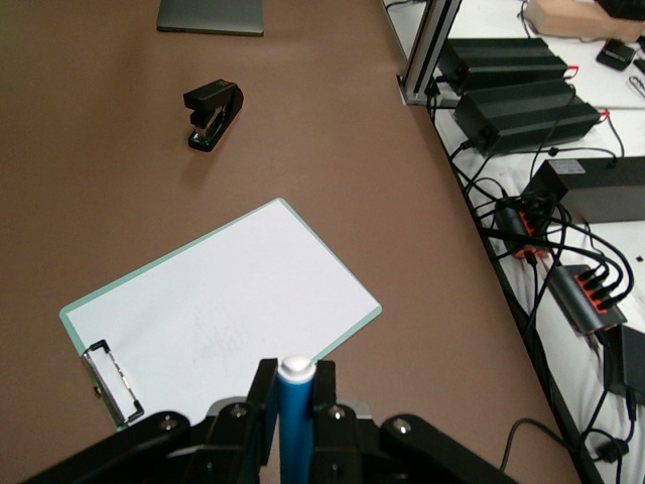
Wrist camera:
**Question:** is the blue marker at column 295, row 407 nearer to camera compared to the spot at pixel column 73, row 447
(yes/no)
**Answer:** Yes.

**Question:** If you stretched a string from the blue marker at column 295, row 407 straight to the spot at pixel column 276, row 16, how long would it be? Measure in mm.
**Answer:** 928 mm.

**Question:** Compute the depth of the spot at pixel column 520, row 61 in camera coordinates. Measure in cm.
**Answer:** 79.9 cm.

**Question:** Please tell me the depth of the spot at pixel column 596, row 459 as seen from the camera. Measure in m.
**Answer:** 0.425 m.

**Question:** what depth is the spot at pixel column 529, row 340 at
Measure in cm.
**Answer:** 50.1 cm.

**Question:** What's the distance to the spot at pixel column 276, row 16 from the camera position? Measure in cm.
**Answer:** 86.8 cm.

